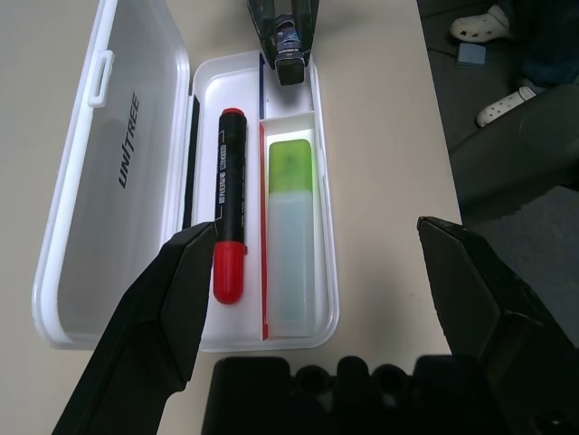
**In the real world, how wide is the green cap?**
Approximately 1.0 inches.

**How far does the green cap lie from the point of view of this shot?**
Approximately 8.8 inches.

**Width across the red marker, please.**
Approximately 0.7 inches.

